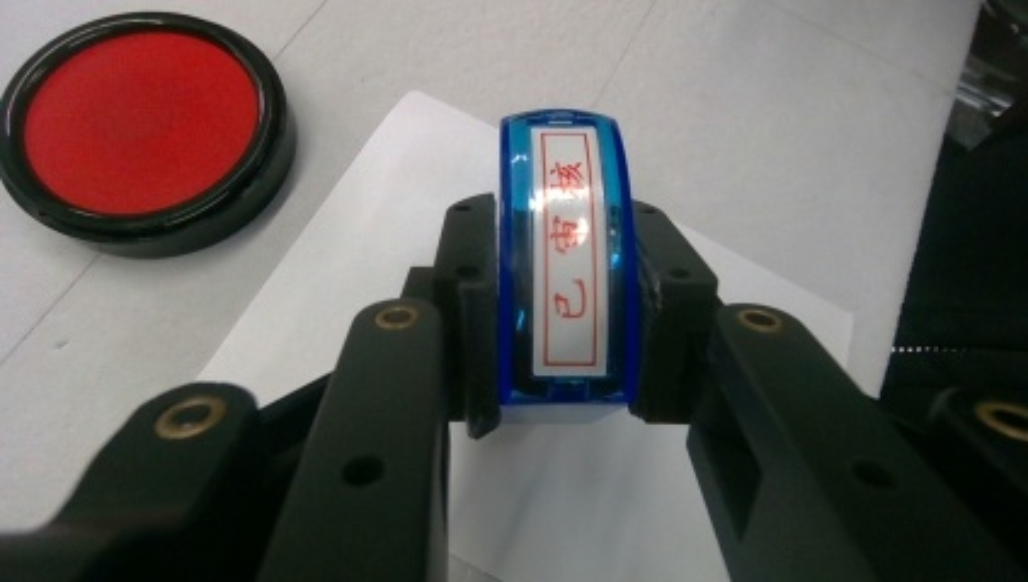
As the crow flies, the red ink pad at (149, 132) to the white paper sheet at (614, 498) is 14.8 cm.
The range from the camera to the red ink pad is 13.3 cm.
